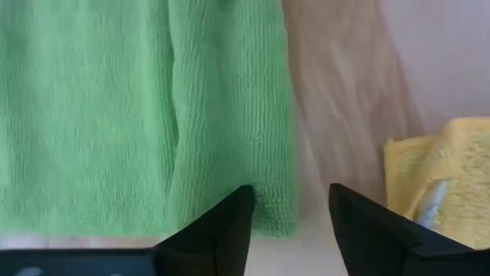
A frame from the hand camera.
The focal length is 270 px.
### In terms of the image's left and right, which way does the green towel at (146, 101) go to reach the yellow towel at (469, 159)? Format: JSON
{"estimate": "right"}

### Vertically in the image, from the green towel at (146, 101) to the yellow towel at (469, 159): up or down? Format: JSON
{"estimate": "down"}

